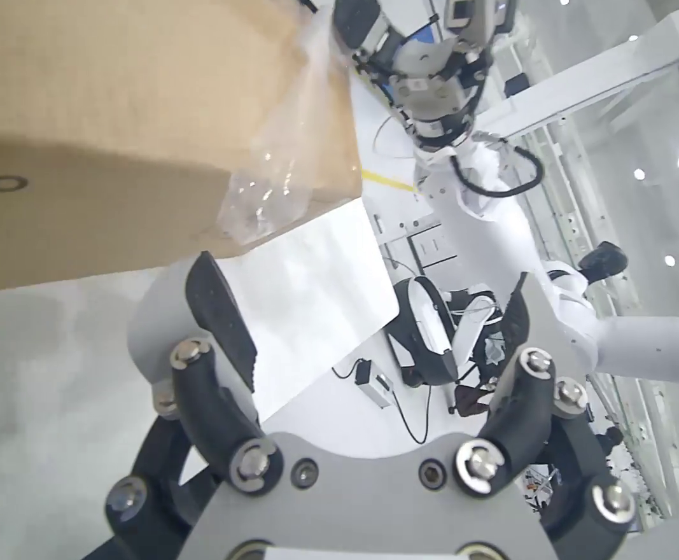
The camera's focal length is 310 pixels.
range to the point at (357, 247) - 63.3 cm
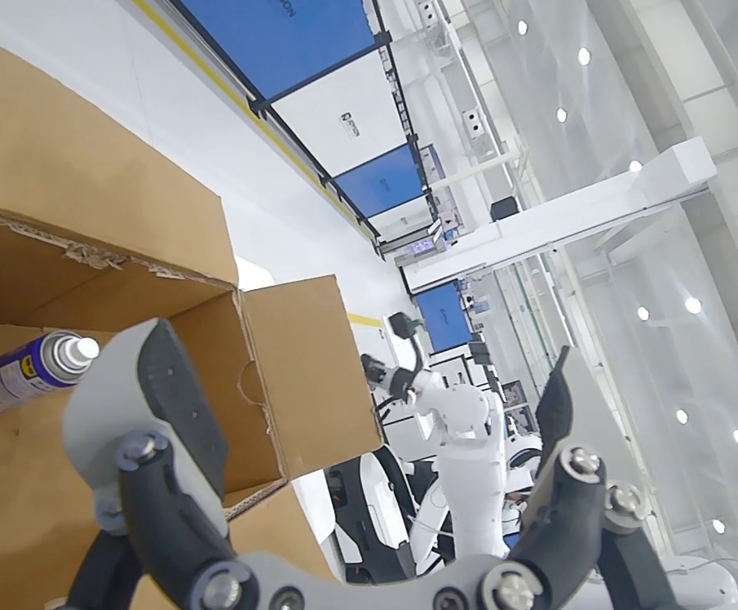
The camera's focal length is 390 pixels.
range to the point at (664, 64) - 432.4 cm
